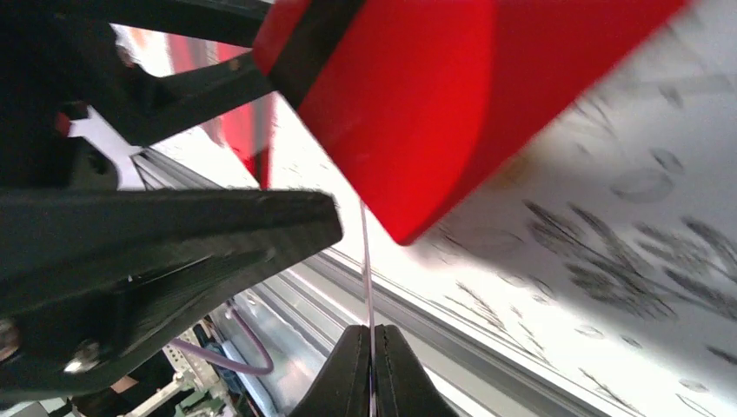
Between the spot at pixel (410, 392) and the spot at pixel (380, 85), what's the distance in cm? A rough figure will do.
approx. 5 cm

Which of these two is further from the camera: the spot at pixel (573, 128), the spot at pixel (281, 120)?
the spot at pixel (281, 120)

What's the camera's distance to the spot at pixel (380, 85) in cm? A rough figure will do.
approx. 6 cm

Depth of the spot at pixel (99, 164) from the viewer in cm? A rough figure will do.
approx. 12 cm

